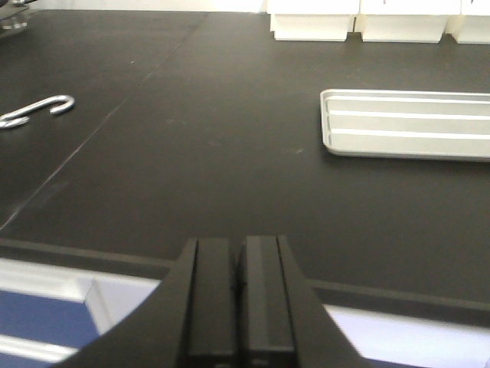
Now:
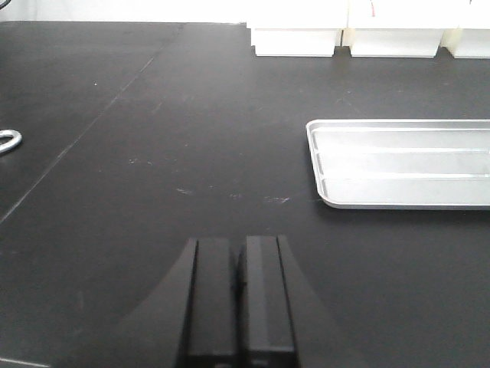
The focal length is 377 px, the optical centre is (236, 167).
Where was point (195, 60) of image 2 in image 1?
[220, 44]
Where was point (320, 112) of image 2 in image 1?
[332, 85]
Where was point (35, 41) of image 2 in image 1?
[74, 27]
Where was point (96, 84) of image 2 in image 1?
[132, 62]
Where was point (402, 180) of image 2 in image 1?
[399, 137]
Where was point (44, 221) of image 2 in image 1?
[101, 162]
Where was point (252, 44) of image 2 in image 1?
[271, 29]
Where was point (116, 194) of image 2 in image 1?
[157, 144]
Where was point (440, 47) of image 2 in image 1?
[445, 33]
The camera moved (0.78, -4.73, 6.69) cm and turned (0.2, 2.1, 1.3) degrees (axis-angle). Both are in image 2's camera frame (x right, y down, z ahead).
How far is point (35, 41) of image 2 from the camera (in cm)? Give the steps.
Same point in image 1: (74, 27)
Lens distortion: small
Without the rotation = (74, 27) rotated by (-0.2, -2.1, -1.3) degrees = (54, 30)
Parallax in x = 54 − 35 = 19 px
Pixels from centre = 54 − 236 = -182 px
Depth = (focal length × move right − pixels from centre × move ahead) ÷ parallax = (377 × 0.78 − (-182) × 6.69) ÷ 19 = (294.06 − (-1217.58)) ÷ 19 = 1511.64 ÷ 19 = 79.6 cm
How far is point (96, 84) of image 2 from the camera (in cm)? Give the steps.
Same point in image 1: (132, 62)
Lens distortion: small
Without the rotation = (132, 62) rotated by (-0.2, -2.1, -1.3) degrees = (115, 65)
Parallax in x = 115 − 96 = 19 px
Pixels from centre = 115 − 236 = -121 px
Depth = (focal length × move right − pixels from centre × move ahead) ÷ parallax = (377 × 0.78 − (-121) × 6.69) ÷ 19 = (294.06 − (-809.49)) ÷ 19 = 1103.55 ÷ 19 = 58.1 cm
